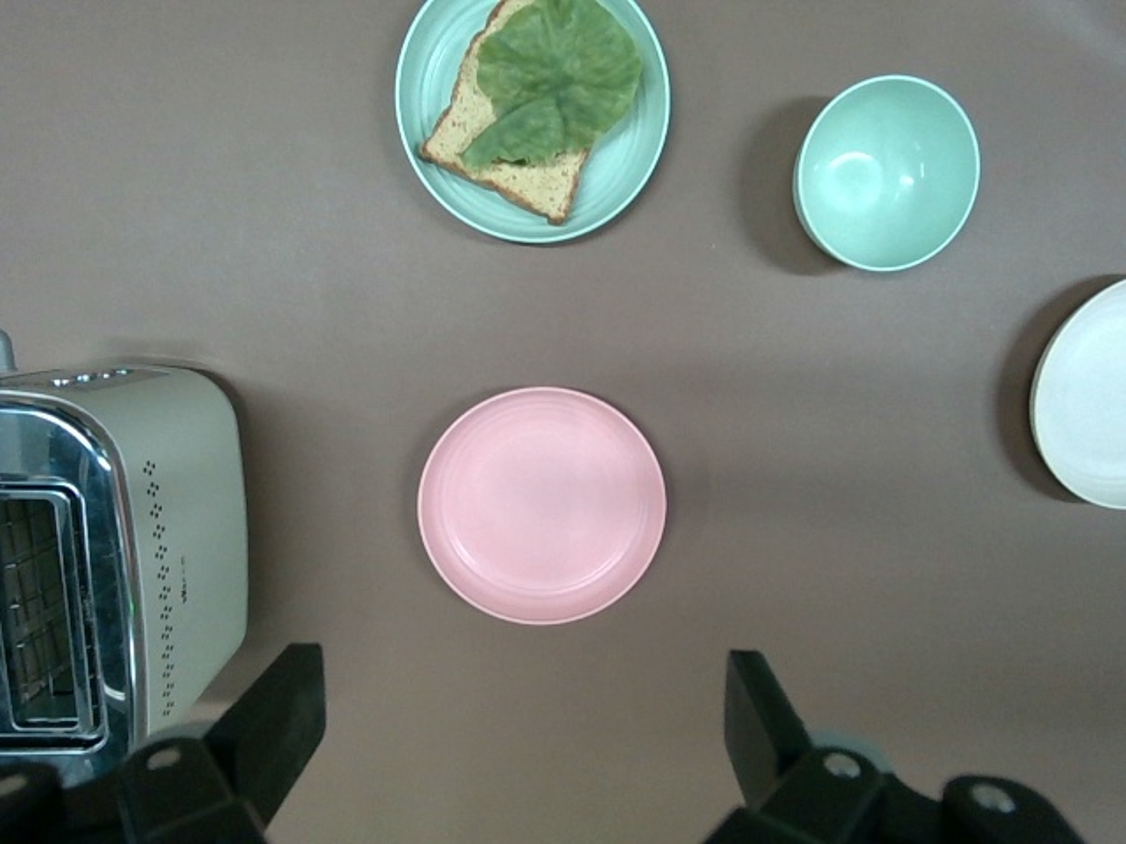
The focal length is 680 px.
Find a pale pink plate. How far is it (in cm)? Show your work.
Pixel: (541, 505)
Edges: (417, 506), (665, 506)
Apparent size = 665 - 417 = 248 px
Real size: about 20.1 cm
Depth = focal length * real size / apparent size = 680 * 20.1 / 248 = 55.1 cm
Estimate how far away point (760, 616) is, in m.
0.598
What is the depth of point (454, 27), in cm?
49.4
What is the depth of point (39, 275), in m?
0.513
